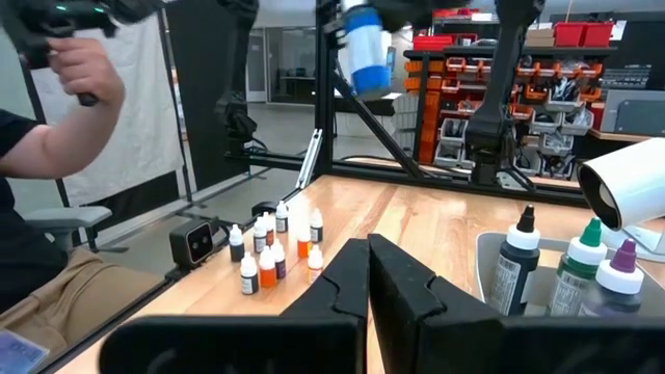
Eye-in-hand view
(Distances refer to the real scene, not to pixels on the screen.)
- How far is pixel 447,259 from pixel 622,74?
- Roughly 408.9cm.
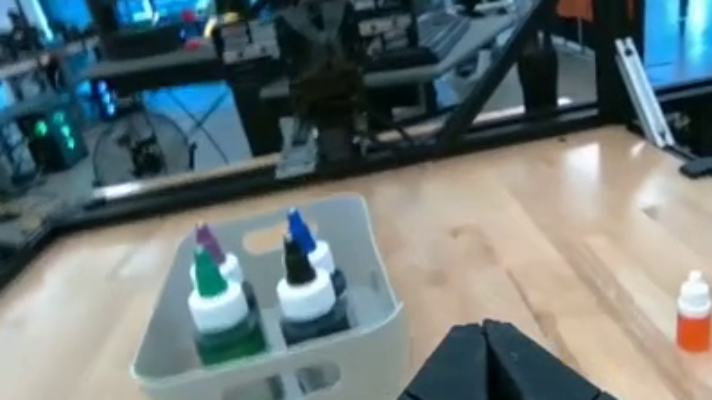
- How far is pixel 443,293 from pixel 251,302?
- Roughly 16.7cm.
